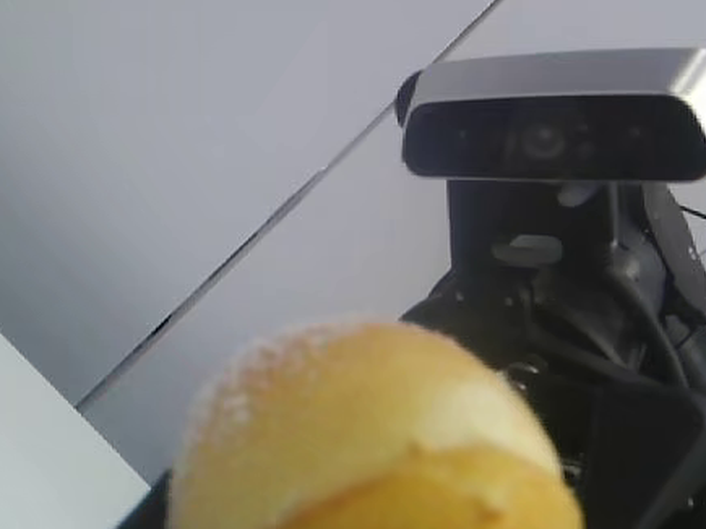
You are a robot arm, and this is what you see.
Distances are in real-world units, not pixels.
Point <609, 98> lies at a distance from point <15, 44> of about 872 mm.
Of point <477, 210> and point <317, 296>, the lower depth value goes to point <477, 210>.
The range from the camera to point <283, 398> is 74 mm.
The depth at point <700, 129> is 178 mm.
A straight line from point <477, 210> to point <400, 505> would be 169 mm long.
